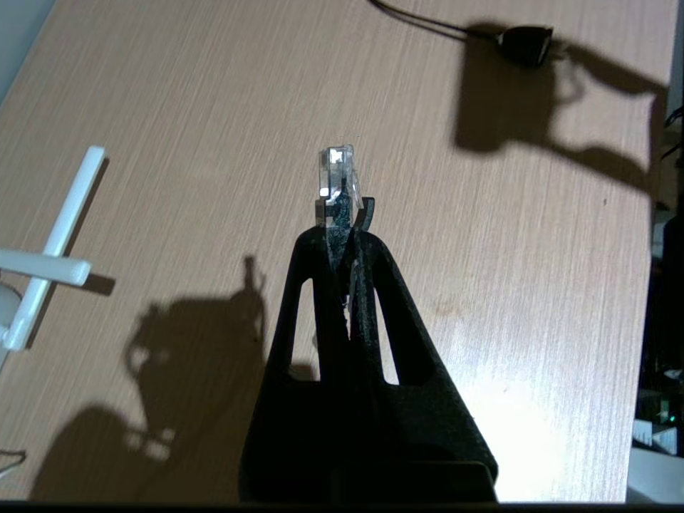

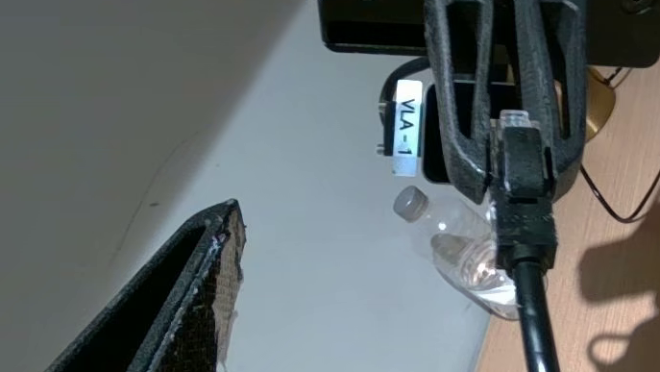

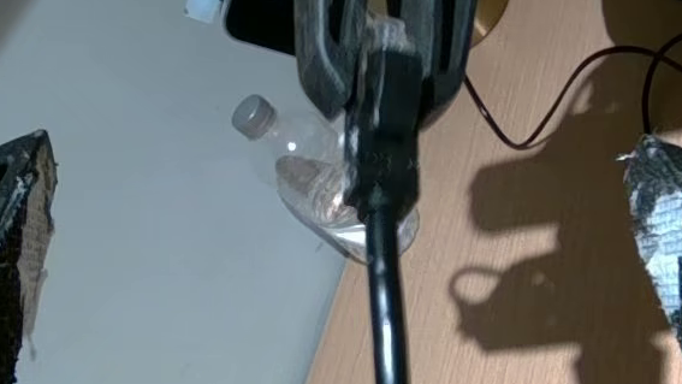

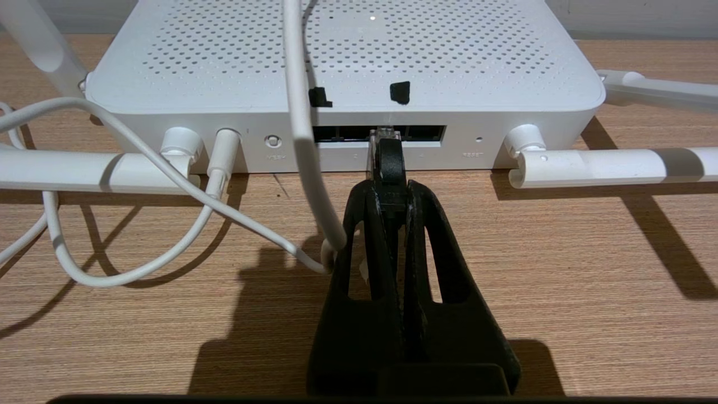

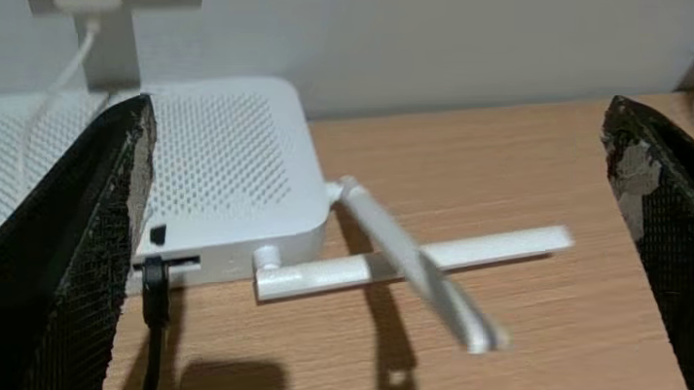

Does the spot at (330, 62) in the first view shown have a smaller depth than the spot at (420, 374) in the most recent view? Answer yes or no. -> no
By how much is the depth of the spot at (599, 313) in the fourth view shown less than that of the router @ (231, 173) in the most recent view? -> 20.2 centimetres
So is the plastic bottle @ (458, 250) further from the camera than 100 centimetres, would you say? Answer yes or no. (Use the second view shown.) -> no
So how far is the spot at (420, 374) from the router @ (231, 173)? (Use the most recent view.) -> 13.5 centimetres
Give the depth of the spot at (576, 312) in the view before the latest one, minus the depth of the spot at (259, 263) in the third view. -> -52.8 centimetres
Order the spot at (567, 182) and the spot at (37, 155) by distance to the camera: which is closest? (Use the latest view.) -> the spot at (37, 155)
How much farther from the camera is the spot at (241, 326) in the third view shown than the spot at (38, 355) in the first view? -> 34.6 centimetres
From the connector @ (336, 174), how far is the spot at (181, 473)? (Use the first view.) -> 24.0 centimetres
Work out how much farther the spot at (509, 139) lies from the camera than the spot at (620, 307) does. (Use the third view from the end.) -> 16.0 centimetres
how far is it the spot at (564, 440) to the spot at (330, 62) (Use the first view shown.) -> 30.2 centimetres
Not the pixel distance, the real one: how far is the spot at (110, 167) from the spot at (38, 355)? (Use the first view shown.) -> 13.8 centimetres
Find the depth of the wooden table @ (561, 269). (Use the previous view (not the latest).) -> 13.5 centimetres
